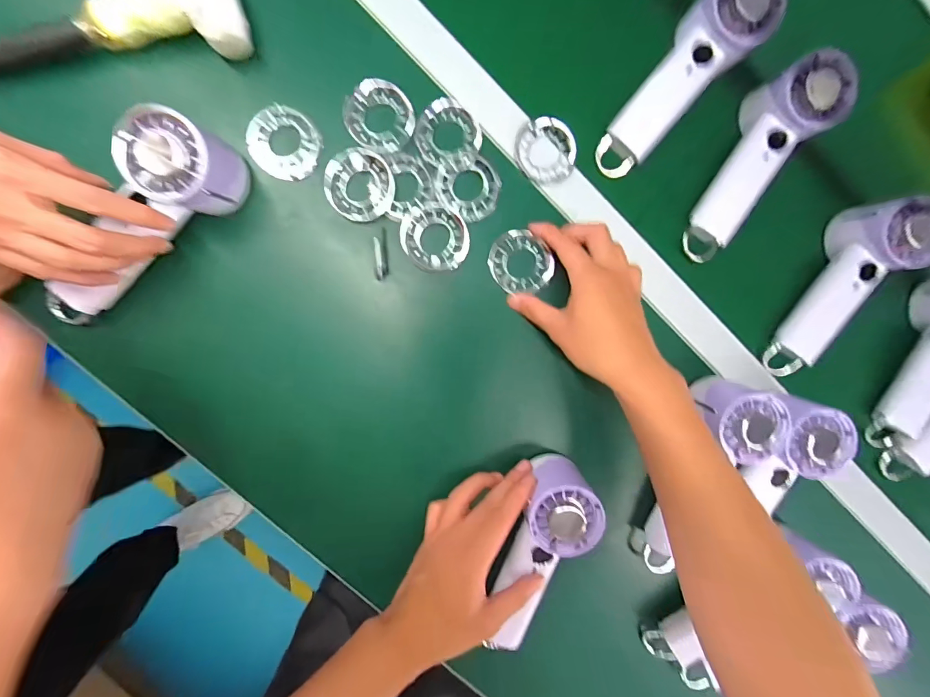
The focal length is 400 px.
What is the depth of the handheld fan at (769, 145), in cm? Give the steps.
Edge pixels: (852, 61), (682, 246)
Real size ≈ 24.6 cm
Size in pixels = √((852 - 682)² + (246 - 61)²) = 251 px
Depth = focal length × real size / size in pixels = 400 × 24.6 / 251 = 39.2 cm
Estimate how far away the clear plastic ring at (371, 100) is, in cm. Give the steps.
Edge pixels: (379, 78), (379, 151)
Real size ≈ 6.6 cm
Size in pixels = 151 - 78 = 73 px
Depth = focal length × real size / size in pixels = 400 × 6.6 / 73 = 36.2 cm
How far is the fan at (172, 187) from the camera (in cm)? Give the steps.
Edge pixels: (171, 107), (74, 324)
Real size ≈ 19.6 cm
Size in pixels = √((171 - 74)² + (324 - 107)²) = 238 px
Depth = focal length × real size / size in pixels = 400 × 19.6 / 238 = 32.9 cm
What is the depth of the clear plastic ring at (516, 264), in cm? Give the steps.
Edge pixels: (487, 261), (555, 261)
Real size ≈ 6.5 cm
Size in pixels = 555 - 487 = 68 px
Depth = focal length × real size / size in pixels = 400 × 6.5 / 68 = 38.2 cm
